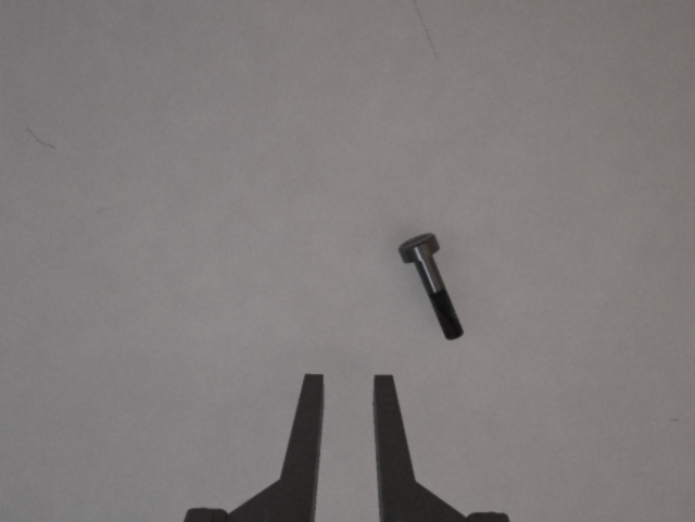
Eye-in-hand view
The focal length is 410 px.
Q: Please report the distance between the lens and pixel (98, 296). Round it.
A: Approximately 5 inches.
Q: Find the distance between the bolt at (432, 281) and the camera. Round it.
A: Approximately 5 inches.
Q: For my depth test, please say which of pixel (105, 405) and pixel (552, 107) is the farther object.
A: Pixel (105, 405).
Q: What's the 3D distance the bolt at (432, 281) to pixel (98, 296)? Round it.
A: Approximately 4 inches.
Q: Find the distance between pixel (690, 409) and the camera. Round it.
A: Approximately 5 inches.
Q: How far does pixel (43, 300) lie from the point of view of this shot? Round it.
A: Approximately 5 inches.
